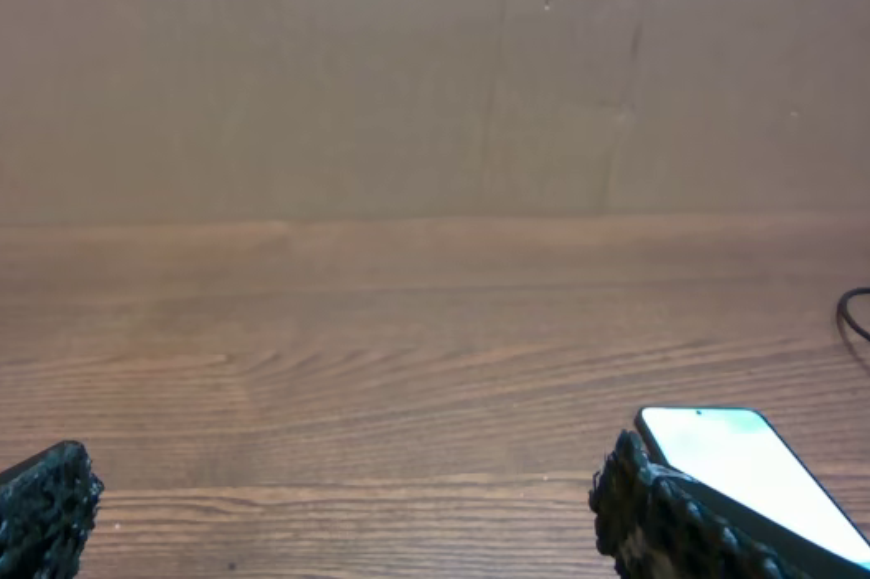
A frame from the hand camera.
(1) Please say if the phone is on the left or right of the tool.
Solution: Right for the phone.
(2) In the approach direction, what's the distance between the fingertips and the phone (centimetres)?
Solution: About 16.6 cm.
